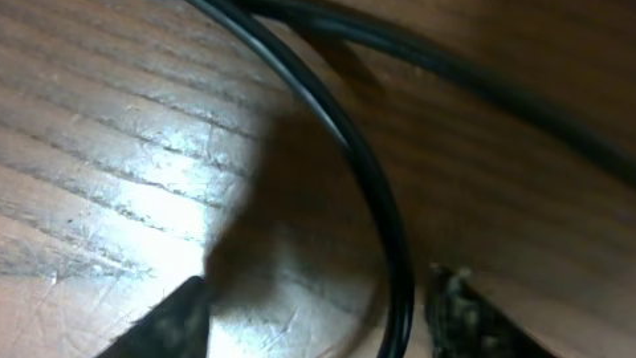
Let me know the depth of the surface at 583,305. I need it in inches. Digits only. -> 3.9
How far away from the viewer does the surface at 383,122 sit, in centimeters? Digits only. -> 8.8
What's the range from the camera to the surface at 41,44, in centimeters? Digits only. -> 8.5
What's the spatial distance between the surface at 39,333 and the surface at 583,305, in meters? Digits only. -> 0.129
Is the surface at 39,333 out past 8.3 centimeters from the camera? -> yep
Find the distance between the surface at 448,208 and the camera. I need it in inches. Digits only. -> 3.6
